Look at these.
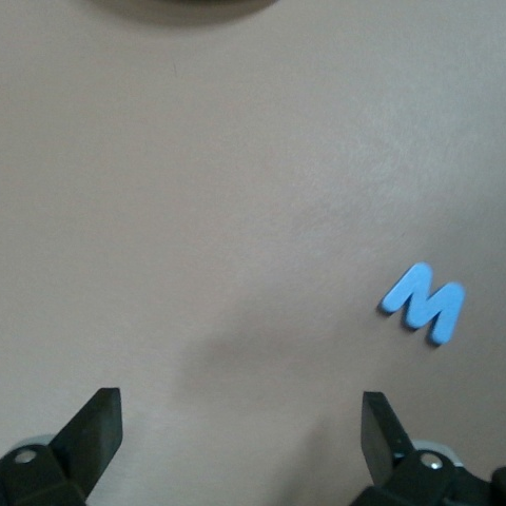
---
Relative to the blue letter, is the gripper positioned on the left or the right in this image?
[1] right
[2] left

2

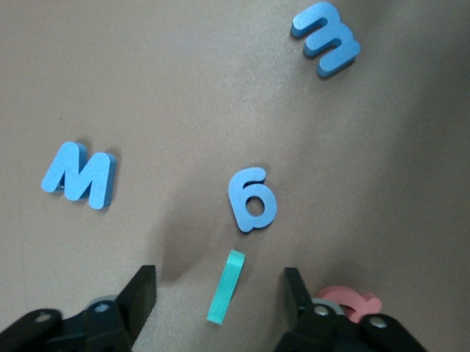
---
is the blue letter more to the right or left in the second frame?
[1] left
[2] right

1

